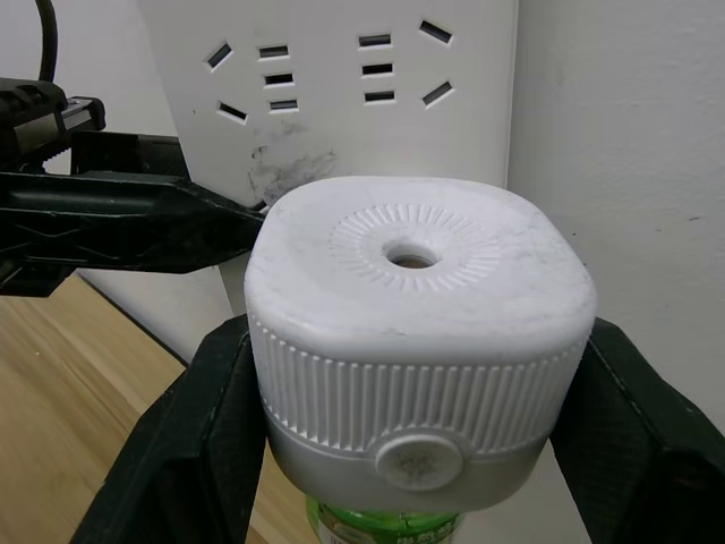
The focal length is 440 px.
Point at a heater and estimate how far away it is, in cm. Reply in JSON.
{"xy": [418, 339], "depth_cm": 5.9}
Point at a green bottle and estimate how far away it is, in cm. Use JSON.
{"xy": [386, 528], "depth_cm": 8.9}
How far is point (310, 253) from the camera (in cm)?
7.4
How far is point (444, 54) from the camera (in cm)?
9.9
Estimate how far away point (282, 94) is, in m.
0.104
